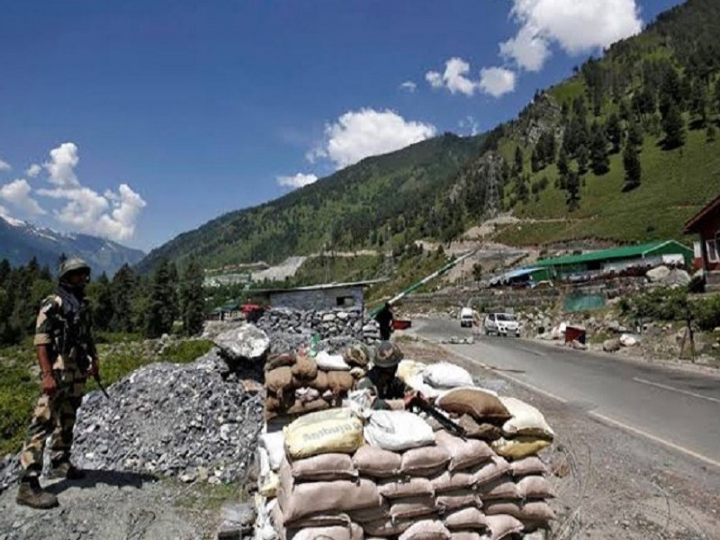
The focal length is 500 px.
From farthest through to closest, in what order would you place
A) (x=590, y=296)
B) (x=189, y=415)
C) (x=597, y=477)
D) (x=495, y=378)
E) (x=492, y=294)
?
(x=492, y=294) → (x=590, y=296) → (x=495, y=378) → (x=189, y=415) → (x=597, y=477)

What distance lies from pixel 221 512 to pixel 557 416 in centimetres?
777

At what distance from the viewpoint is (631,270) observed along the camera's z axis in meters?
41.1

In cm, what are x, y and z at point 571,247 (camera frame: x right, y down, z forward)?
(3037, -314, 7103)

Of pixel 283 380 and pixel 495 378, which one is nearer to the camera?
pixel 283 380

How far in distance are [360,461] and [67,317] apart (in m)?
4.33

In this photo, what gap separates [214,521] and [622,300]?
27.6 metres

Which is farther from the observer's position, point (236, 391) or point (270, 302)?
point (270, 302)

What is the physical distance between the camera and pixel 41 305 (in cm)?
645

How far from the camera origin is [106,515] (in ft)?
19.4

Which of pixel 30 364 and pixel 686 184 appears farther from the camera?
pixel 686 184

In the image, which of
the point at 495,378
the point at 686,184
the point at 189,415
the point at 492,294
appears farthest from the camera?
the point at 686,184

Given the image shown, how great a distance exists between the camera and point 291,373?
686 centimetres

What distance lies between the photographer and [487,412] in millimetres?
5216

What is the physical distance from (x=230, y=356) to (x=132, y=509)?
5063 mm

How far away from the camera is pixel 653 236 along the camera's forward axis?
60.4 meters

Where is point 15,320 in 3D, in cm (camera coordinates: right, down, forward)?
(-4880, 723, 7193)

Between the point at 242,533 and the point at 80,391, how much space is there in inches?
115

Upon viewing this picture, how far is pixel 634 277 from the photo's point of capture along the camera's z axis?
3681 cm

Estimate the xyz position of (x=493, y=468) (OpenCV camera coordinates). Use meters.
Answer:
(1.35, 2.00, 5.01)

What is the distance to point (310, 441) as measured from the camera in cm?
447

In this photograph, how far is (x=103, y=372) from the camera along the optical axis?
72.1ft

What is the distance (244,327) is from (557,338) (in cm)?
2278
